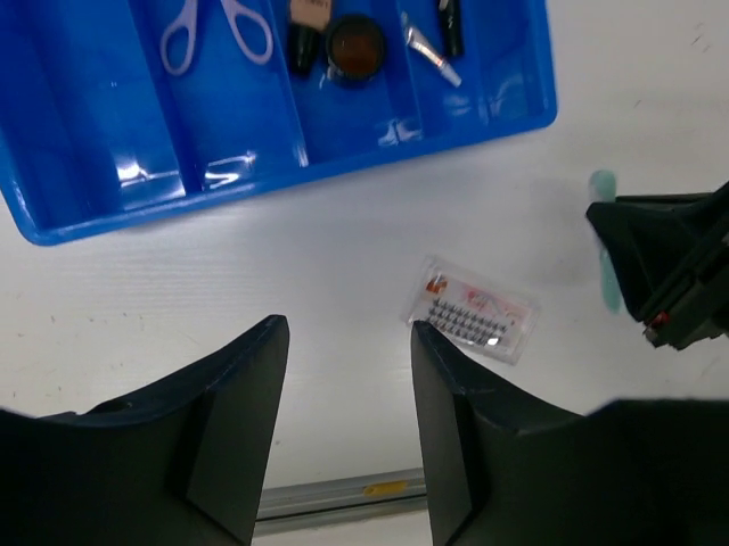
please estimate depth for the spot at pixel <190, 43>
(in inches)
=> 12.3 inches.
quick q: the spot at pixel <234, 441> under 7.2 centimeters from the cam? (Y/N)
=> N.
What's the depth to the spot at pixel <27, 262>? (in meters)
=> 0.330 meters.
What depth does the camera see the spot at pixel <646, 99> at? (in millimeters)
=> 408 millimeters.
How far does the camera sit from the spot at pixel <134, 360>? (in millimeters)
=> 359 millimeters.
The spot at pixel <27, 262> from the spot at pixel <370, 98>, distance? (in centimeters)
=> 28.8 centimeters.
